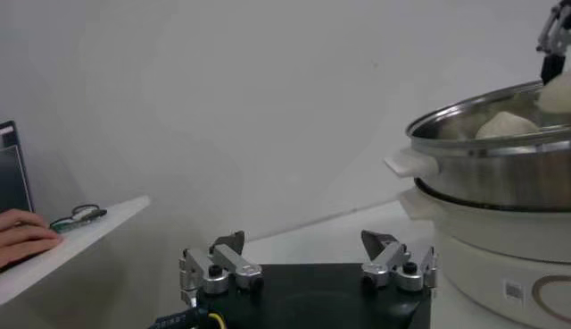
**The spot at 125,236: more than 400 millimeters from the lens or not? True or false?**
True

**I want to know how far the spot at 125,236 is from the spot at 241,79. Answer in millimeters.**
Straight line: 528 millimeters.

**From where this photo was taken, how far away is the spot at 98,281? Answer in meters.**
Its depth is about 0.828 meters.

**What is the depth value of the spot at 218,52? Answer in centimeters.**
67.6 centimeters from the camera.

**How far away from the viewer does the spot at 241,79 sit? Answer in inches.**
It's about 27.0 inches away.

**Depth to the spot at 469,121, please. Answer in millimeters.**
It's about 467 millimeters away.

